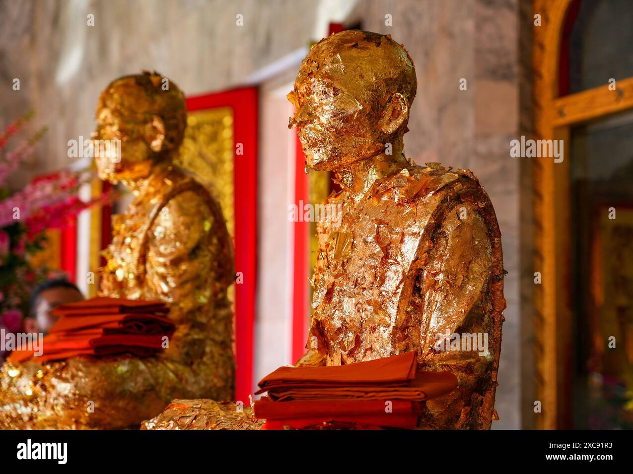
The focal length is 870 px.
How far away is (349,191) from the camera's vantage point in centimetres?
242

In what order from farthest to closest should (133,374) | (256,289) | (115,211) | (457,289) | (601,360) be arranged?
(115,211), (256,289), (601,360), (133,374), (457,289)

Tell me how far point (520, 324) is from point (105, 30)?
7.10 m

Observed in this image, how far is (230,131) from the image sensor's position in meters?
6.98

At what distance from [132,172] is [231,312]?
68 cm

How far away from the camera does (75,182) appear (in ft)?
15.3

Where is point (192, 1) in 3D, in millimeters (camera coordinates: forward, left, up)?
(7365, 1049, 1990)

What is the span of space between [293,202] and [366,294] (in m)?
4.26

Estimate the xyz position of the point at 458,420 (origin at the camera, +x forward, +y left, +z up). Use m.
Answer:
(2.00, -0.33, -0.42)

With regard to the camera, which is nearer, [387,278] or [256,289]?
[387,278]

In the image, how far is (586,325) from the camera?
3.96 metres

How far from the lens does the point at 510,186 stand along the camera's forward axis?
158 inches

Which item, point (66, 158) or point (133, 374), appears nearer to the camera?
point (133, 374)

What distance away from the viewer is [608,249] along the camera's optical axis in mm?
3919

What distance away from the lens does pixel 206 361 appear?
325 cm

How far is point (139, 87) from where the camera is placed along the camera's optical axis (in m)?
3.44

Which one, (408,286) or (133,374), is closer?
(408,286)

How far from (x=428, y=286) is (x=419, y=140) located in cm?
263

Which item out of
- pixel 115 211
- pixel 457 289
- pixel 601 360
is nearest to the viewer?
pixel 457 289

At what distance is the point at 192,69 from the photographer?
7408mm

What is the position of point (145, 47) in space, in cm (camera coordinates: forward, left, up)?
(832, 163, 181)

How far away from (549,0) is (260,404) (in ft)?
9.77

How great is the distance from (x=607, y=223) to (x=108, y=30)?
7.01 metres
